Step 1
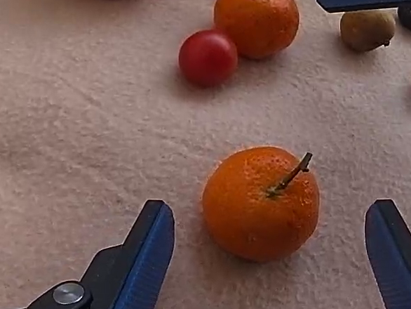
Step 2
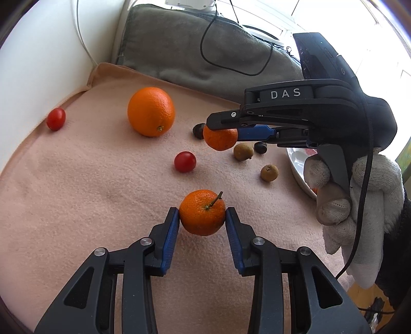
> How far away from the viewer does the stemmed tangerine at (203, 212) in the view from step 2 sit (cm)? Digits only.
10.7
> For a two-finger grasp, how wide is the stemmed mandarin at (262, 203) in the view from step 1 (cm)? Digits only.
3.6
